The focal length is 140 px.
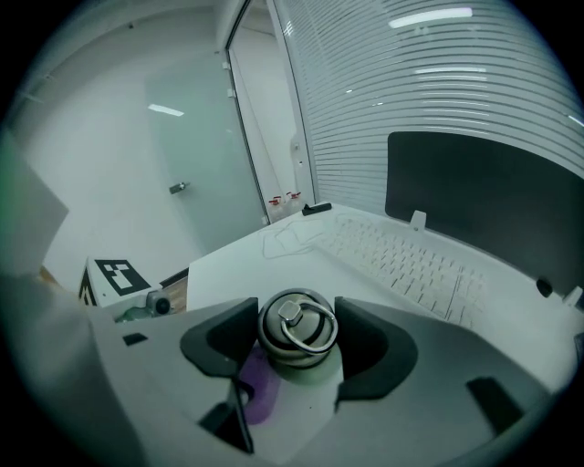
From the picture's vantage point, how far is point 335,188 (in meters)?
0.575

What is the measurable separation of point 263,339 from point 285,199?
1895 millimetres

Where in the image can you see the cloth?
[259,394]

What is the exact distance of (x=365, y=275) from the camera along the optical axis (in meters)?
0.218

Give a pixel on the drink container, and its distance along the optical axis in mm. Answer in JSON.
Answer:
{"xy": [294, 330], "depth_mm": 88}

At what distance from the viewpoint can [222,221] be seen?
1.455 m

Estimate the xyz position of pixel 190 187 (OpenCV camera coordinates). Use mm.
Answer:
(-1066, -458, 1169)

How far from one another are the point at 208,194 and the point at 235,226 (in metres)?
0.473

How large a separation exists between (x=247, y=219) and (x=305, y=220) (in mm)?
1260

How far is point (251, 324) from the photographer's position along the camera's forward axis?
94 mm

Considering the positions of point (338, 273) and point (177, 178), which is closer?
point (338, 273)

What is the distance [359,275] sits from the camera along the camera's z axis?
0.761 feet

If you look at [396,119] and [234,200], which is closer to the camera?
[396,119]

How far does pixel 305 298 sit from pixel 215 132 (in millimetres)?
1625

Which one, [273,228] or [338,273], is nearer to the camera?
[338,273]

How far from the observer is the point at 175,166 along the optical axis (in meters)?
1.021

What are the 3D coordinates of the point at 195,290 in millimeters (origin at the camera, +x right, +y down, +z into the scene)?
(-247, 144, 285)

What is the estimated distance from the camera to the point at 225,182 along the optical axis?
1.329 meters

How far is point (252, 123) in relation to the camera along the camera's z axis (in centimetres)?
136.8
